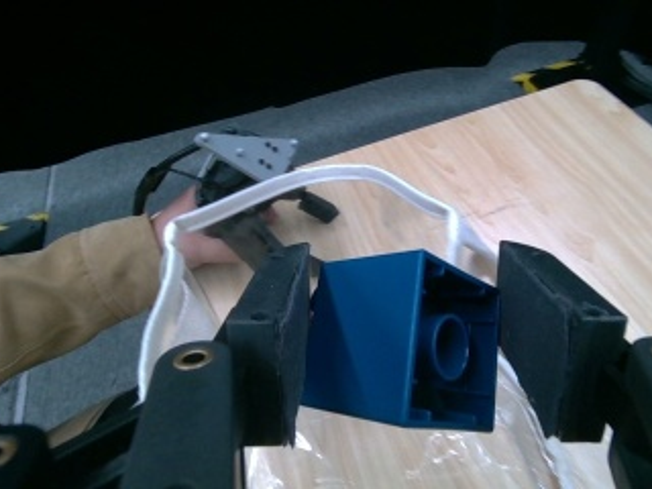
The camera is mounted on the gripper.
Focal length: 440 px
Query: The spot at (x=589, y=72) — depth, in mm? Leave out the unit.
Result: 1404
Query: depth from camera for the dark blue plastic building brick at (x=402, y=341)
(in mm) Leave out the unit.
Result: 85
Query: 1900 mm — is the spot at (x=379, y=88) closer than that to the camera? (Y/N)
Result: Y
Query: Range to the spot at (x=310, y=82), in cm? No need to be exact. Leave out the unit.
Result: 139
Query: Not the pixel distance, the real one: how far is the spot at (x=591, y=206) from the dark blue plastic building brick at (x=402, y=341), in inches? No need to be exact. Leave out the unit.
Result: 17
